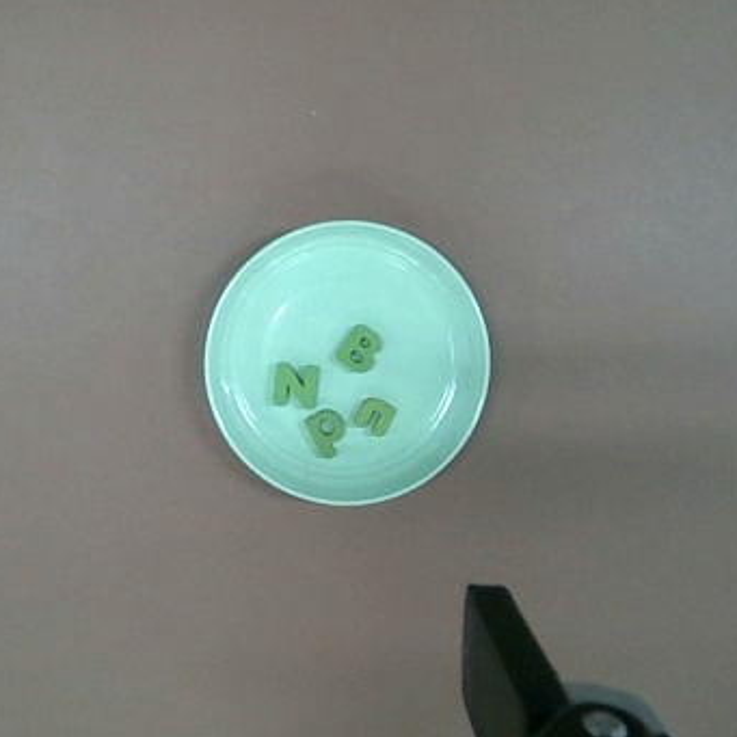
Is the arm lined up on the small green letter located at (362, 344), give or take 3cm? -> nope
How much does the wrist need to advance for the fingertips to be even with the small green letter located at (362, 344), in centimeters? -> 44.0
